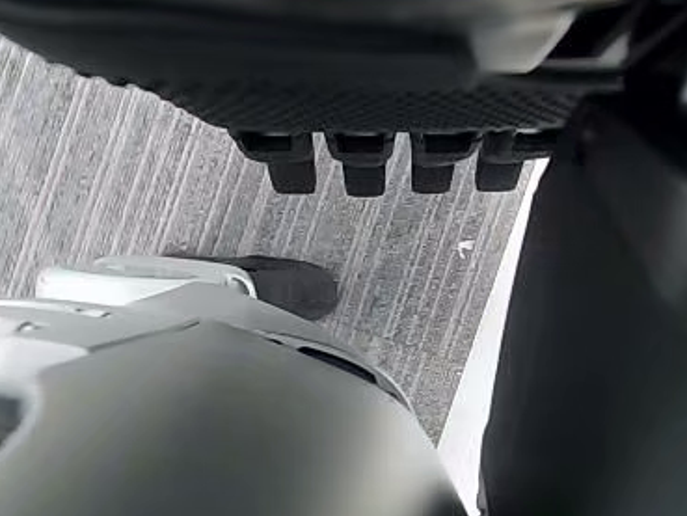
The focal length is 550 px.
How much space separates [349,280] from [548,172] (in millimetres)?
554

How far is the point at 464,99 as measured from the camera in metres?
0.070

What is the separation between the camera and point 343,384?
0.390 feet

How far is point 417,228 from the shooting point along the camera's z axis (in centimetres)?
61.4

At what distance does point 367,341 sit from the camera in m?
0.616

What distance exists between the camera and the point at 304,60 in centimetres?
5.9

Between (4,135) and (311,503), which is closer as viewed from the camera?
(311,503)

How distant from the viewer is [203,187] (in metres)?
0.608

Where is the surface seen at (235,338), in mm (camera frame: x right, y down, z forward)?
(-23, 18, 124)

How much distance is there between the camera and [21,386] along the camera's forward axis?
88 mm

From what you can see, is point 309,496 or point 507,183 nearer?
point 309,496

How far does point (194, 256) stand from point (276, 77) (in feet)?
1.846

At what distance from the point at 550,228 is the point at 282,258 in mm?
558

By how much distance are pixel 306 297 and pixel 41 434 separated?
518 mm

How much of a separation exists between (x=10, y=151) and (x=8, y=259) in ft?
0.361

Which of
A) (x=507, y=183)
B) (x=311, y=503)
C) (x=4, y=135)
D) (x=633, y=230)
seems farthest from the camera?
(x=4, y=135)

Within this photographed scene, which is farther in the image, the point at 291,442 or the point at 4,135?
the point at 4,135

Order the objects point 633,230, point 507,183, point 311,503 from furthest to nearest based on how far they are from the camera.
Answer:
point 507,183
point 311,503
point 633,230

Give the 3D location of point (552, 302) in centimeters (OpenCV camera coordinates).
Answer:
(2.3, 0.5, 5.9)

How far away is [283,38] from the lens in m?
0.055

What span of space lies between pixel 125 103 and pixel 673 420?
2.085 feet

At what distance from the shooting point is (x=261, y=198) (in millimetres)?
610

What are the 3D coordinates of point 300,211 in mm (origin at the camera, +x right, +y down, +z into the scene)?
(-44, -50, 611)
